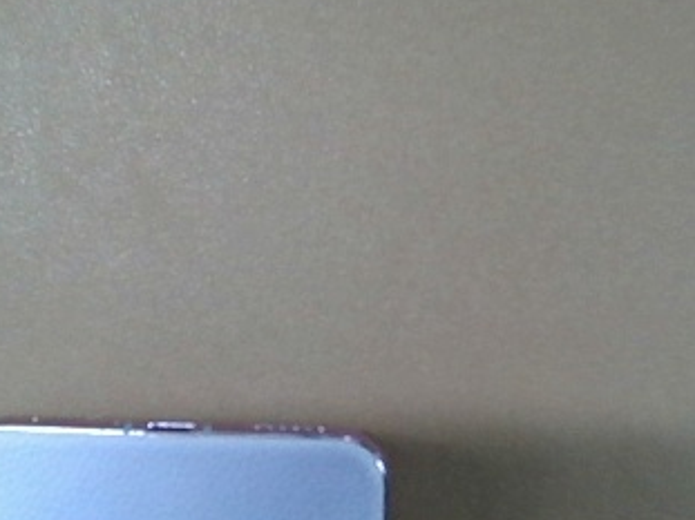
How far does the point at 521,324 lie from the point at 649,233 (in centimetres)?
3.0

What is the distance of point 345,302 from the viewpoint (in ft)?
0.540

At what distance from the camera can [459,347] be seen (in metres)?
0.166

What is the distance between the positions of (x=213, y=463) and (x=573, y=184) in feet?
0.281

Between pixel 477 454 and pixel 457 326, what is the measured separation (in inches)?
0.96

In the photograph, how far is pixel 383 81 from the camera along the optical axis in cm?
16.7

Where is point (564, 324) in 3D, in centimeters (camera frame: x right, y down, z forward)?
(4.1, 1.2, 16.8)

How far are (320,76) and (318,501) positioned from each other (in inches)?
3.10

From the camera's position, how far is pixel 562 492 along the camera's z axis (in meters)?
0.166

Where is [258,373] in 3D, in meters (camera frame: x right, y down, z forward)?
(-0.017, 0.022, 0.163)

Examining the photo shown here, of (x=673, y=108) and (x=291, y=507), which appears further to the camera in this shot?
(x=673, y=108)

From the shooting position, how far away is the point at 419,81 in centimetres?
16.8

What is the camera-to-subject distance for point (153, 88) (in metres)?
0.164

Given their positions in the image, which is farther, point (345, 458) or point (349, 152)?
point (349, 152)

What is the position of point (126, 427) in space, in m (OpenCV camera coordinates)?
(-0.041, 0.031, 0.156)

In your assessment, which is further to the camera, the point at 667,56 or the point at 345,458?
the point at 667,56

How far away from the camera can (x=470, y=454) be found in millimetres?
165

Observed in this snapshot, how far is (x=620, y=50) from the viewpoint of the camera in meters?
0.171

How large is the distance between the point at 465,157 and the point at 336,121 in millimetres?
26

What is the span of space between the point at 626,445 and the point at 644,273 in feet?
0.108

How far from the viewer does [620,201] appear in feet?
0.557
